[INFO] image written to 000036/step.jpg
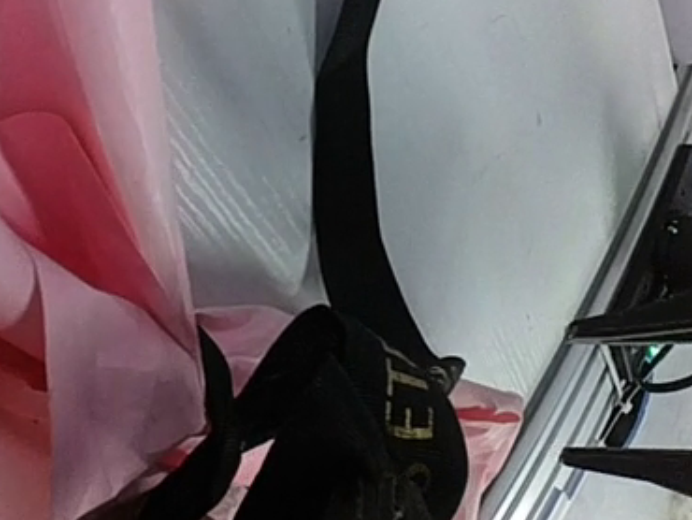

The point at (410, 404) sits 4.6in from the camera.
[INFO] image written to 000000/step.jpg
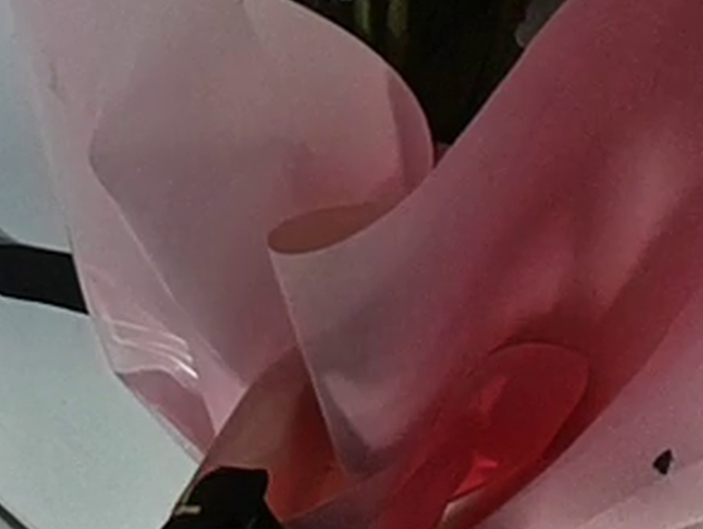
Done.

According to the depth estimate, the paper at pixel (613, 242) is 4.4in from the camera.
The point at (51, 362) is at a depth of 13.2in.
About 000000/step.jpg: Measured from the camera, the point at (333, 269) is 4.4in away.
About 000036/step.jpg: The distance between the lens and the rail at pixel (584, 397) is 15.2in.
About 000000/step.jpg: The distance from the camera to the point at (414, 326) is 4.5in.
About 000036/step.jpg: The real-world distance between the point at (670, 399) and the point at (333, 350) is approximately 21.2in.
